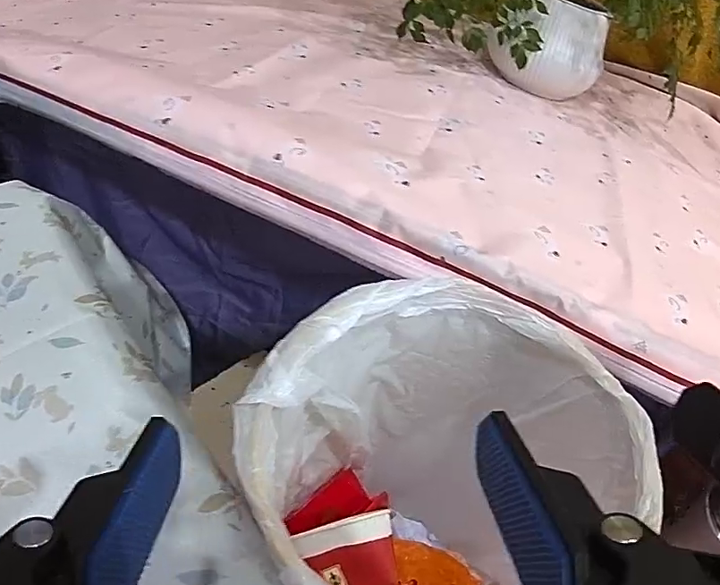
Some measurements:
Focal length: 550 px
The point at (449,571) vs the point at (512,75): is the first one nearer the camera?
Yes.

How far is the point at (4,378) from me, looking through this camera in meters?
0.254 metres or so.

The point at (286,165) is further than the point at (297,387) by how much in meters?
Estimated 0.107 metres.

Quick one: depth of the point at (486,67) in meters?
Around 0.689 metres.

